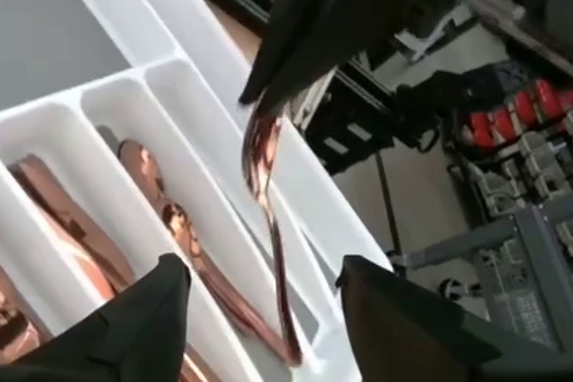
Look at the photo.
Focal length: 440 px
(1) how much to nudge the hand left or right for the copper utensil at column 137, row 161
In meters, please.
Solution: left by 0.067 m
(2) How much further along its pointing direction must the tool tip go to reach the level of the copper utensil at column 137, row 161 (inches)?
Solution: roughly 7.1 in
